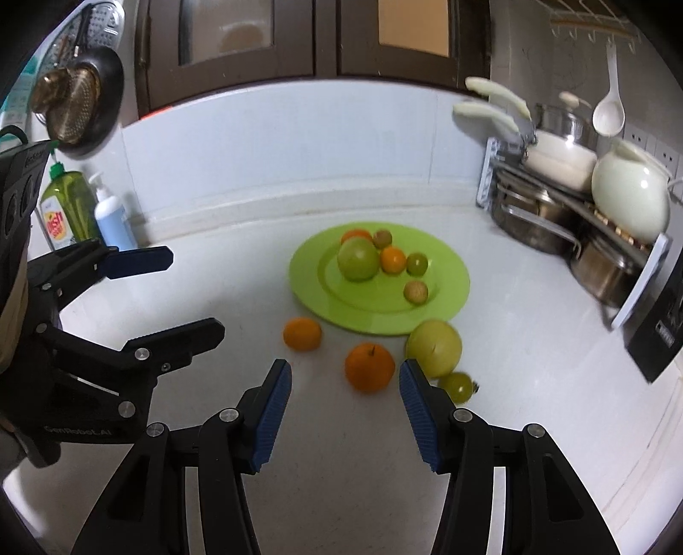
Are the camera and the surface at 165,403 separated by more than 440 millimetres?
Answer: No
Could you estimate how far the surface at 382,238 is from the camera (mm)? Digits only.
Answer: 343
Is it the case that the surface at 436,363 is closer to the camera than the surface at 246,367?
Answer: Yes
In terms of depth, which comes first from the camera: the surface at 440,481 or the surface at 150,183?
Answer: surface at 440,481
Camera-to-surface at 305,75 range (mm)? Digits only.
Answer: 360
